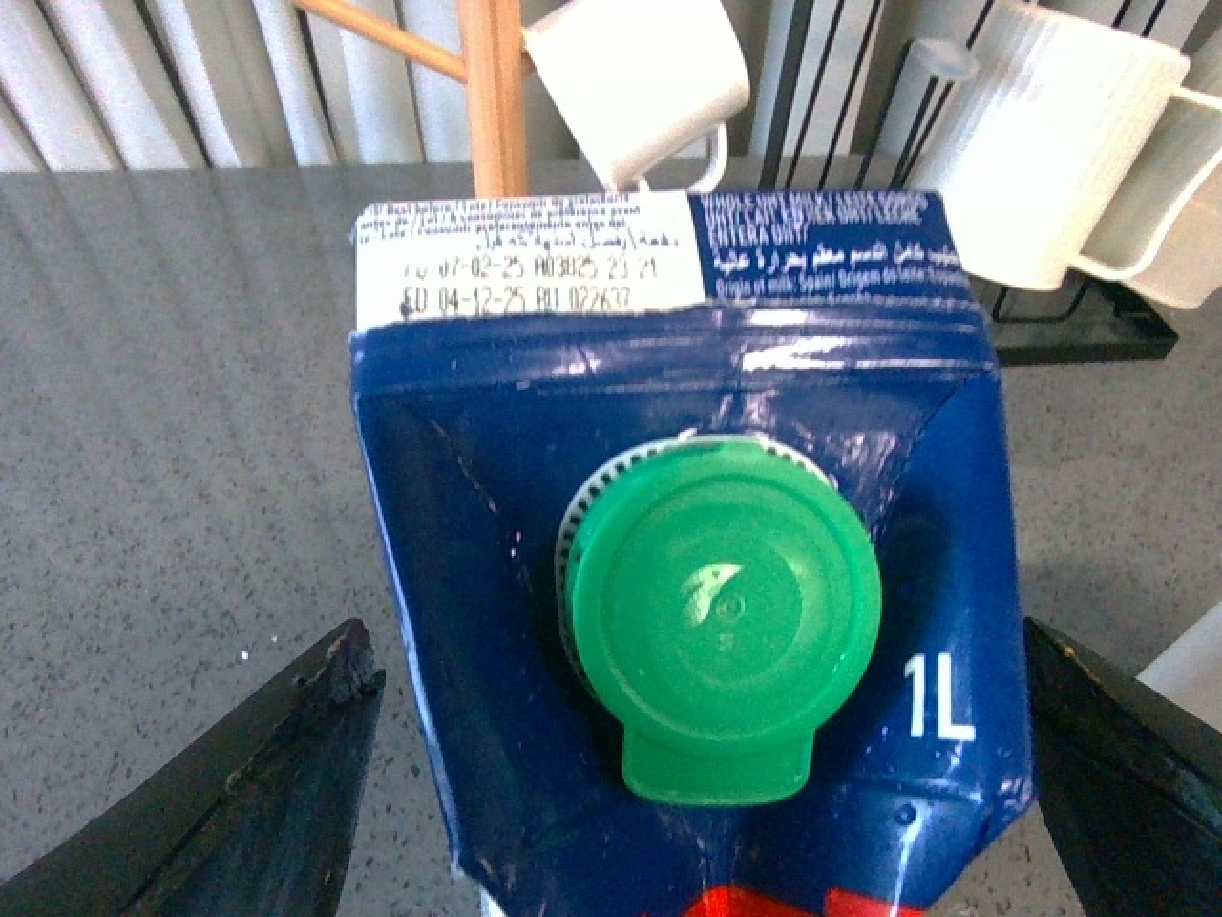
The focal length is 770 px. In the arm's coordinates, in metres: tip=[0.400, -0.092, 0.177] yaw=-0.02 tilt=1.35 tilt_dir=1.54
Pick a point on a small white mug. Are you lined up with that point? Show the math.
Small white mug: pixel (642, 77)
Going straight down, the gripper lands at: (677, 630)
Error right in the image ≈ 0.001 m
Error up in the image ≈ 0.238 m
Image right, in the arm's axes = (cos(yaw), sin(yaw)) = (cos(-0.02), sin(-0.02)) = (1.000, -0.020)
Image up, in the arm's axes = (-sin(yaw), cos(yaw)) = (0.020, 1.000)
Move = error right × image right + error up × image up = 0.001 × (1.000, -0.020) + 0.238 × (0.020, 1.000) = (0.006, 0.238) m
Goal = tip + move = (0.400, -0.092) + (0.006, 0.238) = (0.406, 0.146) m
Distance to move = √(0.006² + 0.238²) = 0.238 m
Lined up (within 0.02 m)? 0.238 ≥ 0.02, so no
